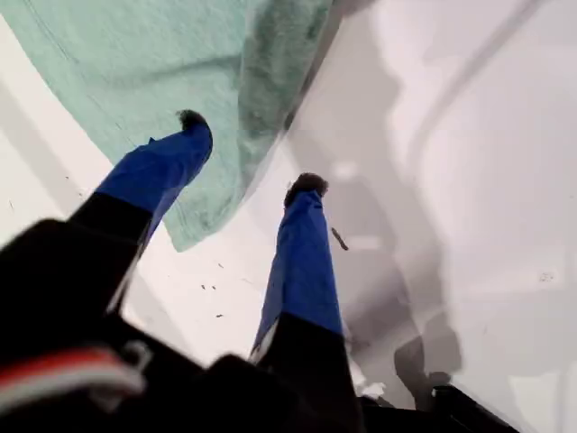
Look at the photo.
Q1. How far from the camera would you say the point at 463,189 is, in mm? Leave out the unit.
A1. 213

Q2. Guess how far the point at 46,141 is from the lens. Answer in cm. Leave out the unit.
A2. 29.9

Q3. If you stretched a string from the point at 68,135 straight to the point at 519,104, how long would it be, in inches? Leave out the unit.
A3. 10.2

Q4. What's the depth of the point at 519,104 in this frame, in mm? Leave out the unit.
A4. 185

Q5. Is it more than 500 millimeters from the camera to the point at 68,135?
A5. No.

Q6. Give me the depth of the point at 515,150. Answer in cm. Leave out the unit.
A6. 19.5

